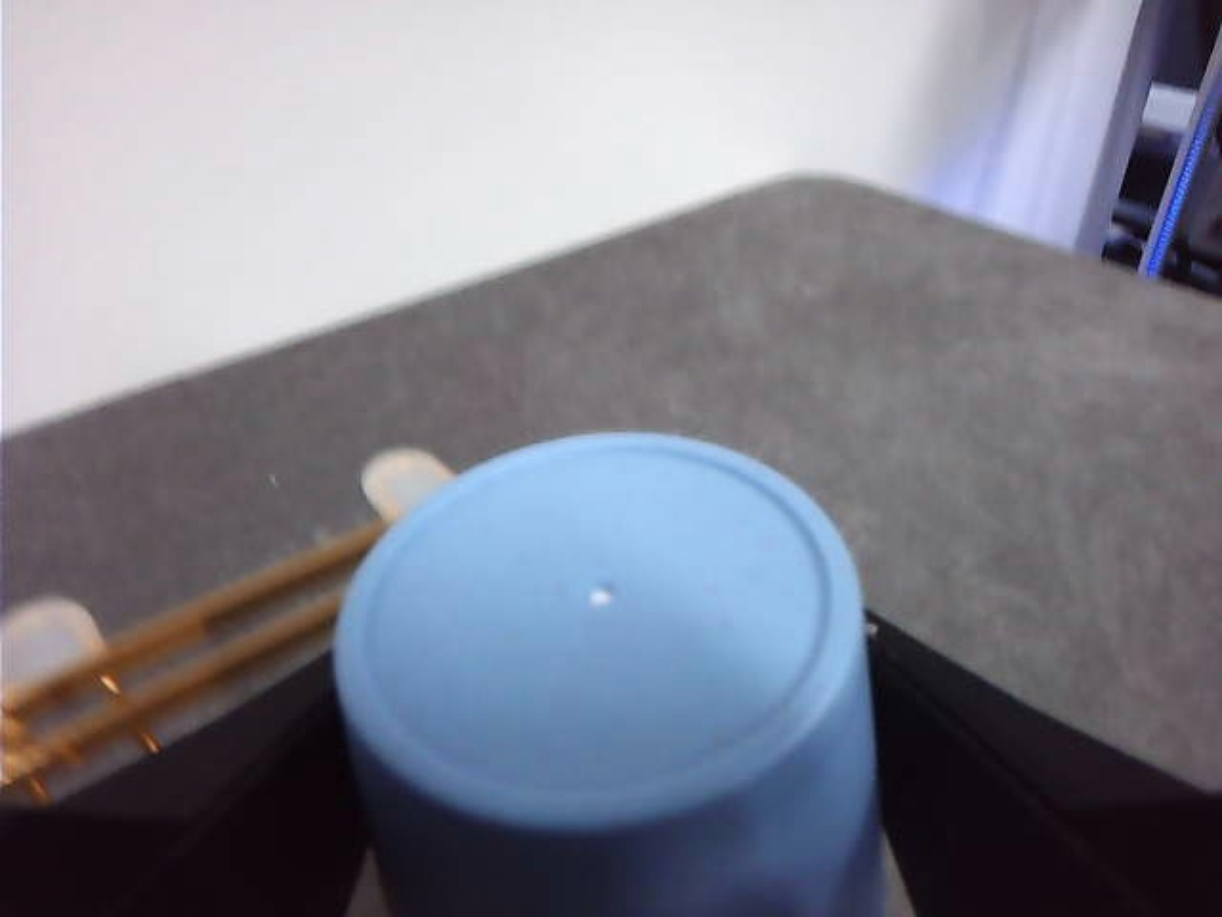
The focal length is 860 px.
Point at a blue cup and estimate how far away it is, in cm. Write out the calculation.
Position in the image: (600, 650)
Edge pixels: (339, 680), (866, 672)
Apparent span = sqrt((866 - 339)^2 + (680 - 672)^2) = 527 px
Physical span: about 5.1 cm
Distance = focal length * physical span / apparent span = 860 * 5.1 / 527 = 8.3 cm
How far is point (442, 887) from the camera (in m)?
0.080
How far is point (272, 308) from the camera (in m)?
0.556
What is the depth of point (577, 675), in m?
0.082
